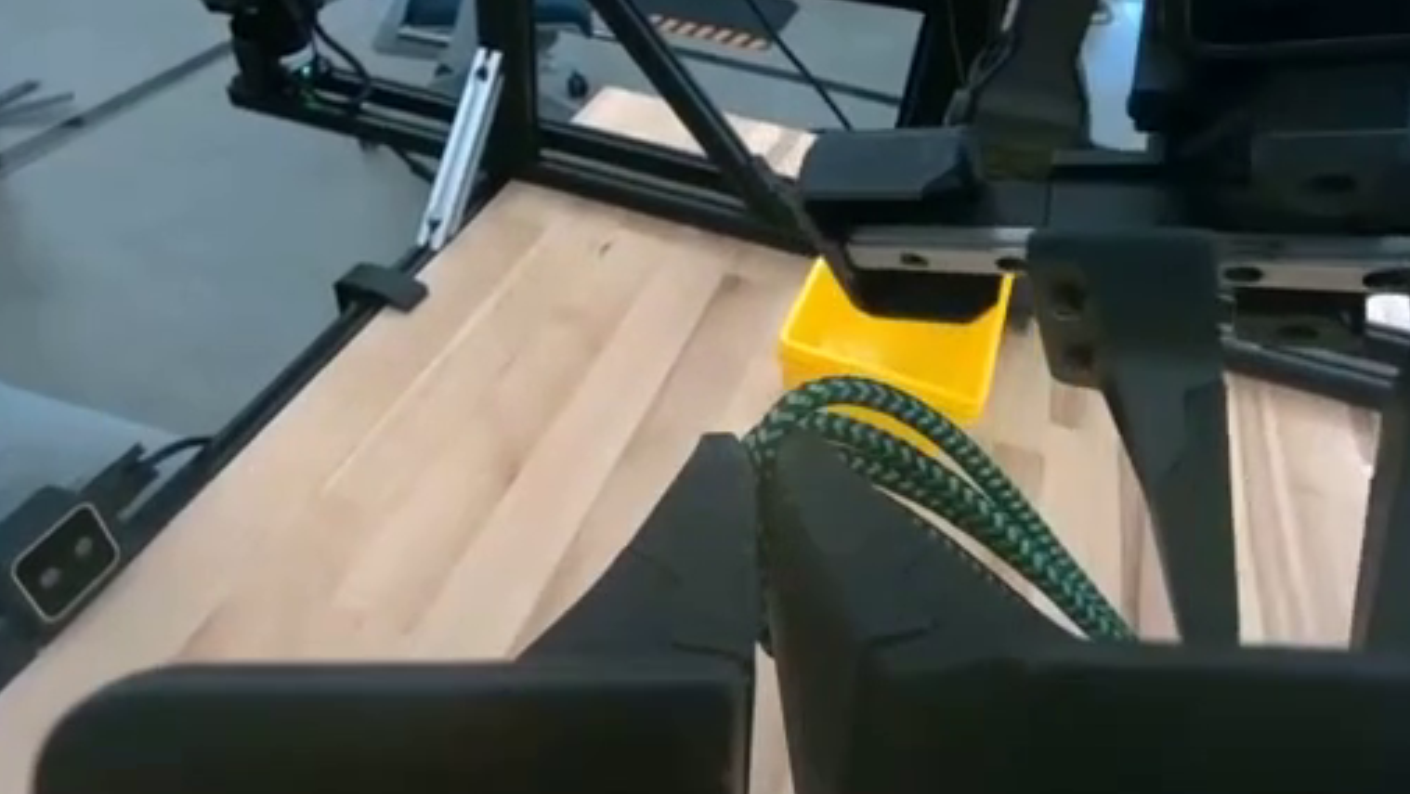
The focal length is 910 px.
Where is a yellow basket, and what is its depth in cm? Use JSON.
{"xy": [929, 357], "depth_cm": 51.6}
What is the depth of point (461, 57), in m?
2.05
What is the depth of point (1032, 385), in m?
0.59
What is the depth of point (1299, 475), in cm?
53.8
